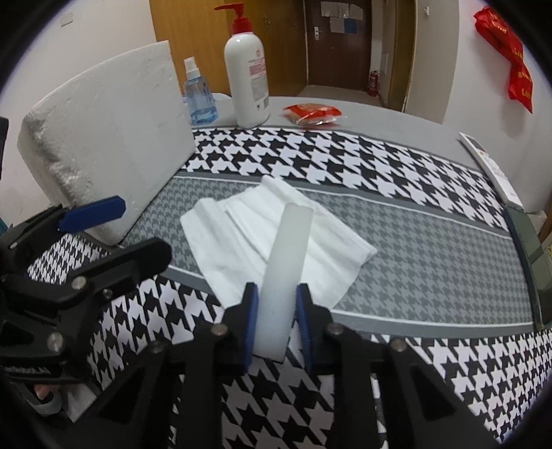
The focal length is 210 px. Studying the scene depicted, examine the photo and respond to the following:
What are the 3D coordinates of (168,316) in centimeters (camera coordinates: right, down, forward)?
(-7.5, 5.7, 12.6)

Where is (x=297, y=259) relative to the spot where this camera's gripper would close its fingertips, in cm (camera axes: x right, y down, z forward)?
(1.3, -2.0, 0.7)

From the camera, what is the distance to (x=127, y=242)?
0.557ft

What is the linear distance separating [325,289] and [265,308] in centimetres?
3.8

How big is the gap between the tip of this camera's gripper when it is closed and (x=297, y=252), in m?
0.030

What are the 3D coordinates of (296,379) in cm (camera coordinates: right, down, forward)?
(1.1, 8.1, 9.8)

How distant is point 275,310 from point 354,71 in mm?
3808

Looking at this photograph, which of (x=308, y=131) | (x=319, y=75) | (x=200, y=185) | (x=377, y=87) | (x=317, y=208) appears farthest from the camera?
(x=319, y=75)

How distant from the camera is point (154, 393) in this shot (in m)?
0.043

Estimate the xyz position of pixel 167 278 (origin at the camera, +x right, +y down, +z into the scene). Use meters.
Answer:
(-0.084, 0.033, 0.145)

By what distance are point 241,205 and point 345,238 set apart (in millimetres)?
88

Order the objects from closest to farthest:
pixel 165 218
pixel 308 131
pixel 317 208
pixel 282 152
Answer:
pixel 317 208, pixel 165 218, pixel 282 152, pixel 308 131

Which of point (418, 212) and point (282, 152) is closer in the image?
point (418, 212)

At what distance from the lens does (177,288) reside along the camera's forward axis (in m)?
0.139

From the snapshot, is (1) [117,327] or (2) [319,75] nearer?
(1) [117,327]

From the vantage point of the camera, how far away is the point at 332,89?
8.953 ft

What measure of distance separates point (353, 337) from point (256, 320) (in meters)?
0.053

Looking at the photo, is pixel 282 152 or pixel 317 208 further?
pixel 282 152

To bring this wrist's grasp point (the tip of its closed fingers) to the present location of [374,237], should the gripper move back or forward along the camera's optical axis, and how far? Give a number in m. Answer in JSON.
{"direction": "forward", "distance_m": 0.022}

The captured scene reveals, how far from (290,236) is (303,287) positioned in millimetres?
42

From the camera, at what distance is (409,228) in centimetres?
15.3

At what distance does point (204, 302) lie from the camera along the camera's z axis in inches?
5.18

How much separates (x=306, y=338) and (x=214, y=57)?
4.968 ft

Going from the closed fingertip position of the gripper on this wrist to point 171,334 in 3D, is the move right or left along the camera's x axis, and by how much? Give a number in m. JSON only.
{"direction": "left", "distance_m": 0.072}

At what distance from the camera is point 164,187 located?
217mm

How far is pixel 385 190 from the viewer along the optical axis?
182 millimetres

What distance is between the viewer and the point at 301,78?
2.529m
